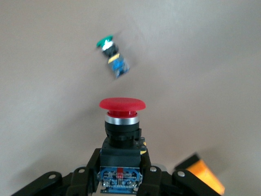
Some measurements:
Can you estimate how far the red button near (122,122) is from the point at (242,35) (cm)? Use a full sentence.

The distance from the point at (242,35) to the red button near (122,122) is 34.2 centimeters.

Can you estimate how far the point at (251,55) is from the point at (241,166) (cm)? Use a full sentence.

The distance from the point at (241,166) to the point at (251,55) is 28.9 centimeters.

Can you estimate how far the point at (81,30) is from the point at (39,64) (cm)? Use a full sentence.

The distance from the point at (39,64) to the point at (81,30) is 12.2 centimeters.

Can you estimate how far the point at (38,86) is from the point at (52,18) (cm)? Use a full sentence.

The distance from the point at (52,18) to the point at (38,86) is 15.2 centimeters.

